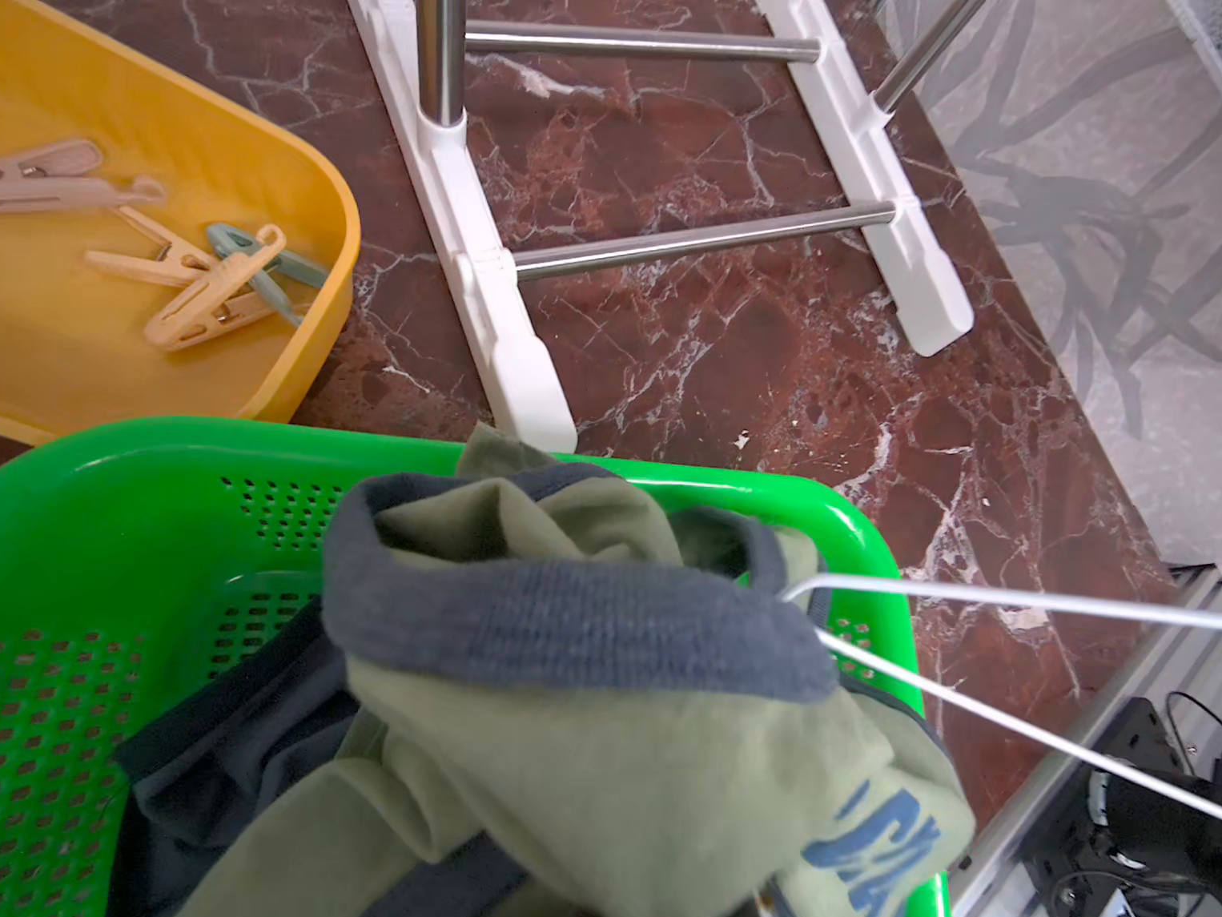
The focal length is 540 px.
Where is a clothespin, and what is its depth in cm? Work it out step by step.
Pixel: (28, 182)
Endpoints: (51, 144), (56, 210)
Span in the image = √((56 − 51)² + (210 − 144)²) = 66 px
True span ≈ 3.4 cm
Depth = focal length × true span / span in the image = 540 × 3.4 / 66 = 27.8 cm
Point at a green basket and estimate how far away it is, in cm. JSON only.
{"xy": [124, 558], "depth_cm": 20.1}
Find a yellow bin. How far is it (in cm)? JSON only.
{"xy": [28, 355], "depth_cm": 24.7}
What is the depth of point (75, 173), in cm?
27.3
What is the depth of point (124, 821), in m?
0.20
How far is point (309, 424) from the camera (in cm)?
28.8
